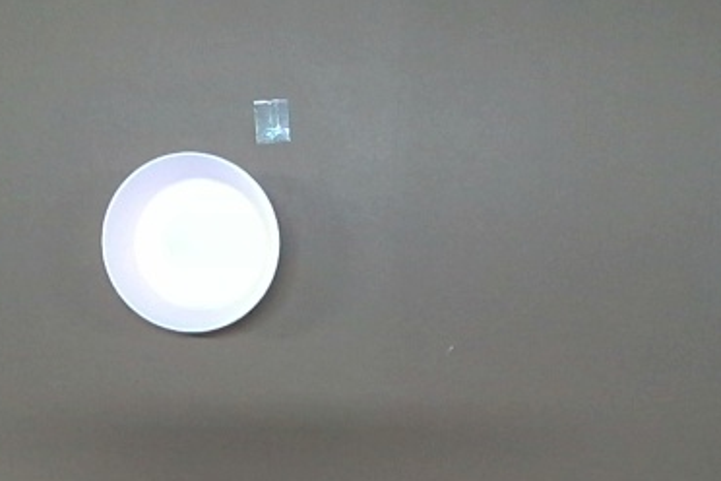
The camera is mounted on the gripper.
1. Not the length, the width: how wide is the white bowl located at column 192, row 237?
Around 123 millimeters, I'd say.
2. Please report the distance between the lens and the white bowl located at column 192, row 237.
I'd say 544 millimeters.
